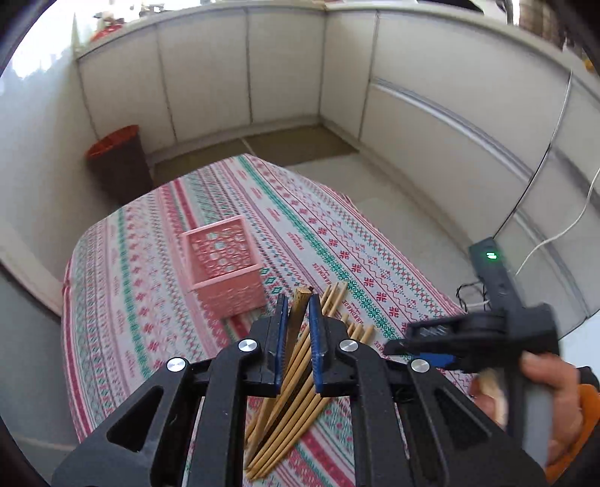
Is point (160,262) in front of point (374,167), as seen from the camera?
yes
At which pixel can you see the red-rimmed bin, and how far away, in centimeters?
(116,160), 64.0 centimeters
